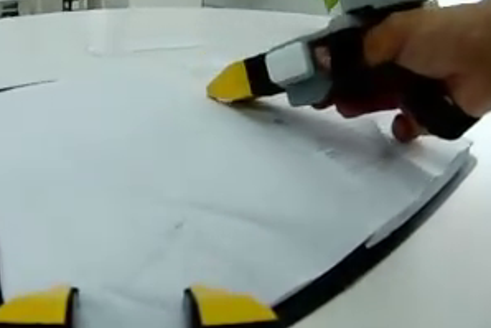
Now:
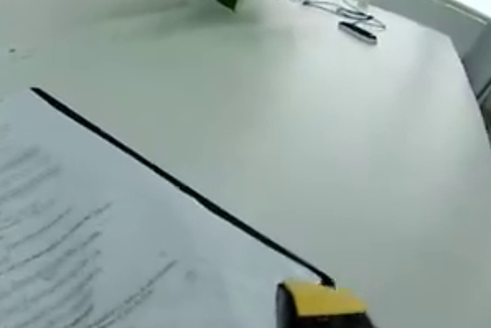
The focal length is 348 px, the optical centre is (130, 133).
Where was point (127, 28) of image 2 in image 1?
hidden
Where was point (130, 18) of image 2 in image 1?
hidden
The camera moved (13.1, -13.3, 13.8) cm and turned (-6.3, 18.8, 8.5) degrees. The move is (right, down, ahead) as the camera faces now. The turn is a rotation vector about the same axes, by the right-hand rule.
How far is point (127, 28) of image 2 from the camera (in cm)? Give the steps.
Match in image 1: hidden, so can't triangulate
Depth: about 55.3 cm
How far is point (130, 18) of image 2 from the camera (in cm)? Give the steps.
Match in image 1: hidden, so can't triangulate
Depth: about 61.0 cm
